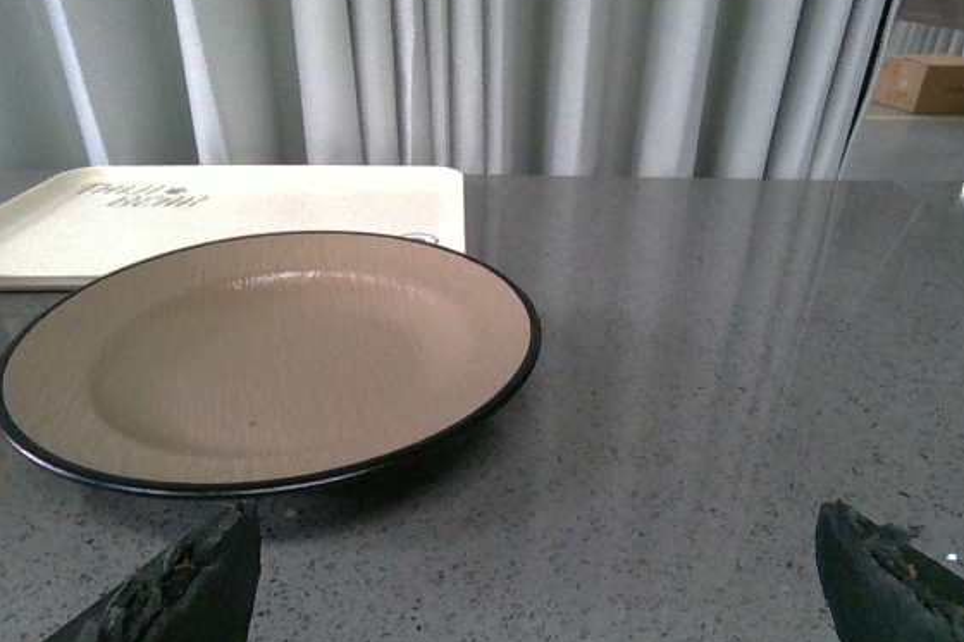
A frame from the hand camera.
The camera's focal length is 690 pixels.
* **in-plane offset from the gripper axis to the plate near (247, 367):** left by 0.112 m, down by 0.091 m
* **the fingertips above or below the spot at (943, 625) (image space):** above
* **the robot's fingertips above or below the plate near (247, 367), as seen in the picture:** below
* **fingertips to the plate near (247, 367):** 0.249 m
